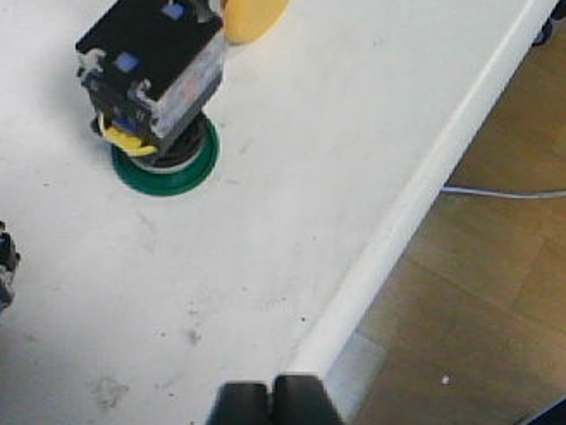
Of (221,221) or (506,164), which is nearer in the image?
(221,221)

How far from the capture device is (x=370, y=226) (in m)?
0.319

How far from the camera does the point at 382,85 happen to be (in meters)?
0.338

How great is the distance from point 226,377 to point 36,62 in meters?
0.144

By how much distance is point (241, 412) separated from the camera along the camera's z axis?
9.5 centimetres

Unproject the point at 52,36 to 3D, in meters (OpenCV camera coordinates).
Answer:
(-0.092, -0.070, 0.338)

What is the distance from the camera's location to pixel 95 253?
0.307m

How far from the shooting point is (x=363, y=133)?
0.331 metres

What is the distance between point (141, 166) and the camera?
0.313 metres

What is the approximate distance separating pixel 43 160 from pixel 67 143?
11 mm

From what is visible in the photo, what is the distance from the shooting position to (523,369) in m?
1.214

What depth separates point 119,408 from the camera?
0.292 metres

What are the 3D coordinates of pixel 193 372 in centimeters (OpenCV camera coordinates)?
(-3.1, 5.6, 29.8)

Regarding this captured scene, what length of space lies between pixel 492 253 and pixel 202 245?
1.013 m

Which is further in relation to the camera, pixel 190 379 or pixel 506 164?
pixel 506 164

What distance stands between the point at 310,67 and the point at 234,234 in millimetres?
76

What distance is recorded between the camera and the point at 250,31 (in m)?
0.331

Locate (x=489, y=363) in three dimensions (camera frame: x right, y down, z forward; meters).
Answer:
(0.293, 0.214, 1.212)

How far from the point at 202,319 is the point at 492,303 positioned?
99.8 cm

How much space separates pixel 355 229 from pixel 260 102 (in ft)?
0.206
